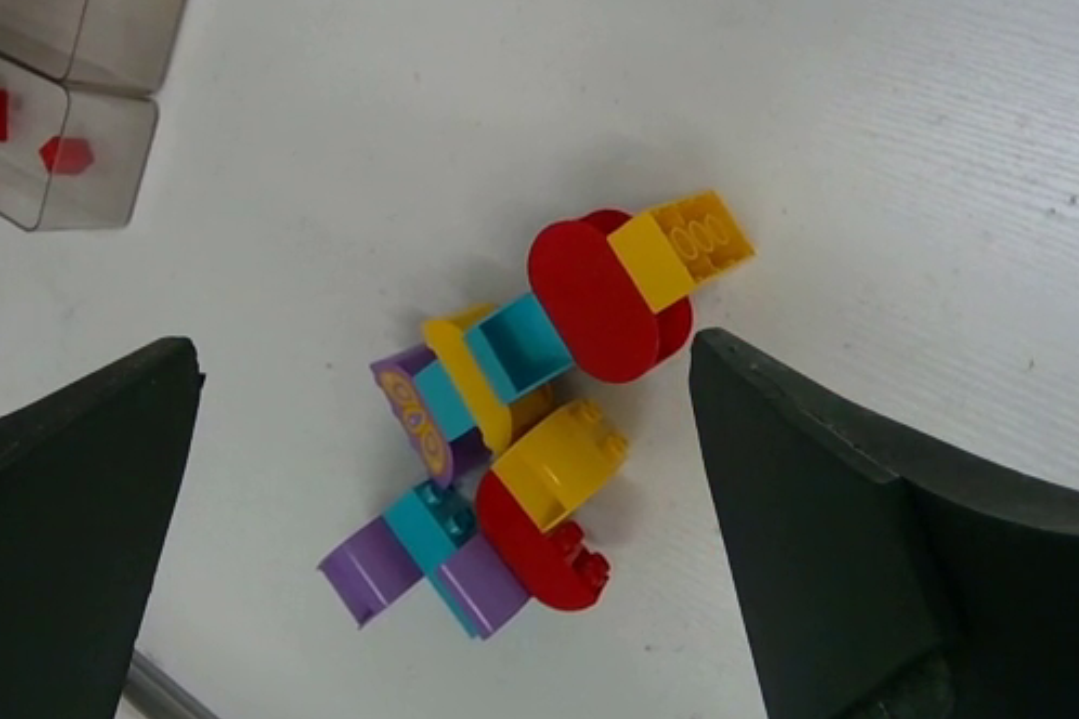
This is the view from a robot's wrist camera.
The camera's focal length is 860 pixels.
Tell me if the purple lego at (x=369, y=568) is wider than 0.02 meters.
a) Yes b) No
a
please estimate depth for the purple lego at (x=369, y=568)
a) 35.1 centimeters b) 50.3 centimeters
a
